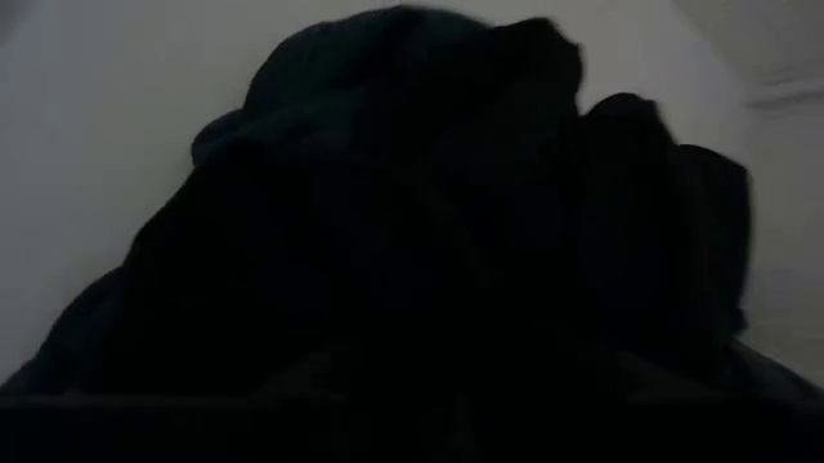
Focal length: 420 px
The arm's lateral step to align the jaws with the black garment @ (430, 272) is 0.007 m left.
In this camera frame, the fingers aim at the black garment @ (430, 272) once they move up.
